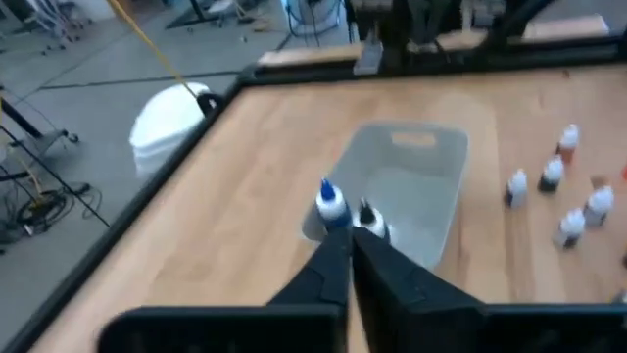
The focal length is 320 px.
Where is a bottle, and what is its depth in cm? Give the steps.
Location: (334, 211)
Edges: (318, 209), (345, 200)
Size in pixels = √((345 - 318)² + (209 - 200)²) = 28 px
Real size ≈ 2.9 cm
Distance = focal length × real size / size in pixels = 320 × 2.9 / 28 = 33.1 cm
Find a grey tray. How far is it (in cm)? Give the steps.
Location: (399, 167)
Edges: (334, 167), (455, 203)
Size in pixels = √((455 - 334)² + (203 - 167)²) = 126 px
Real size ≈ 16.0 cm
Distance = focal length × real size / size in pixels = 320 × 16.0 / 126 = 40.6 cm
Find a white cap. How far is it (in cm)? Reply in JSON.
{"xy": [573, 222], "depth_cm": 30.3}
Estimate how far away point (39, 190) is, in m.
2.225
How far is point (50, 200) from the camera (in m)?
2.117
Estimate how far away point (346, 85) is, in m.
0.660
